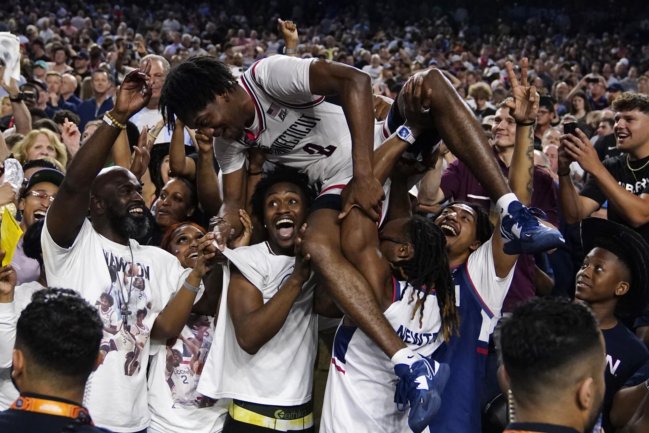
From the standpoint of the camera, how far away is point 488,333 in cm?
297

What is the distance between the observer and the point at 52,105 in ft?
26.0

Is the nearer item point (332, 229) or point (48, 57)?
point (332, 229)

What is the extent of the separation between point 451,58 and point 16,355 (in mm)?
14205

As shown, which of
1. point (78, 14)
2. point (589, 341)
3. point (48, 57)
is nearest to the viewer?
point (589, 341)

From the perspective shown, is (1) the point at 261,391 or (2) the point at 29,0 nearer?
(1) the point at 261,391

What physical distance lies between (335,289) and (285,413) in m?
0.61

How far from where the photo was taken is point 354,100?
9.18 ft

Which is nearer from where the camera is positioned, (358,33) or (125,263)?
(125,263)

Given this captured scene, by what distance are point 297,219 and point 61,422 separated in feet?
5.42

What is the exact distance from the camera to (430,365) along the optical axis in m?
2.71

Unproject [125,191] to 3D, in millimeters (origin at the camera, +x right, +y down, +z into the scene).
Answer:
(-899, -113, 3141)

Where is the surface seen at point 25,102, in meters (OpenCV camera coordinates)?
(-2.97, -1.13, 6.92)

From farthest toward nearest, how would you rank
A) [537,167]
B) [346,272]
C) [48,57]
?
1. [48,57]
2. [537,167]
3. [346,272]

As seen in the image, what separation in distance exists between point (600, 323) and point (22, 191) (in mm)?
2988

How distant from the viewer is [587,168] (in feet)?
12.0

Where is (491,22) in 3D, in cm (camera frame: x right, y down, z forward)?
(516, -597, 2148)

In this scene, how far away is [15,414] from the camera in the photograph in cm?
175

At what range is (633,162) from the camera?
4113 mm

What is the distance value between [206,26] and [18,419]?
1738cm

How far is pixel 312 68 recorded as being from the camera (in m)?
2.94

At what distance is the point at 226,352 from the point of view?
305cm

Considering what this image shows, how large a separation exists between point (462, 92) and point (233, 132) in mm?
7935
